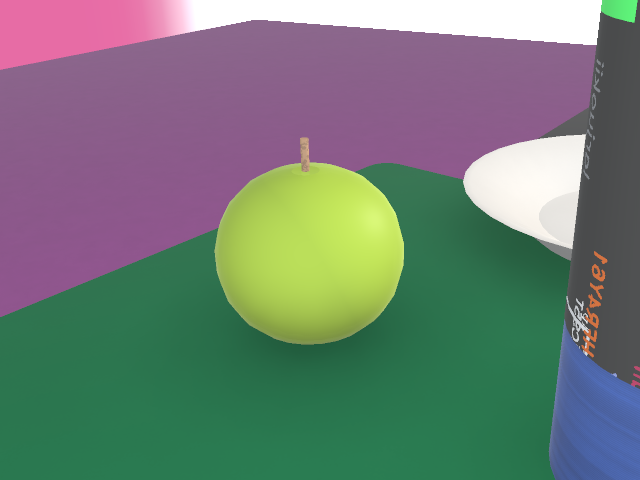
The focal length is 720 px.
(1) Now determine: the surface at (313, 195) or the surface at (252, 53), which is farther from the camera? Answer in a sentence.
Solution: Seen from the camera, of the surface at (313, 195) and the surface at (252, 53) the further one is the surface at (252, 53).
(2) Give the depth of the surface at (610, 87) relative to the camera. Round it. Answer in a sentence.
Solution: The surface at (610, 87) is at a depth of 0.13 metres.
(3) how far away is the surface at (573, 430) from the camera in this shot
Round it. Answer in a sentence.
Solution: The range from the camera to the surface at (573, 430) is 0.16 metres.
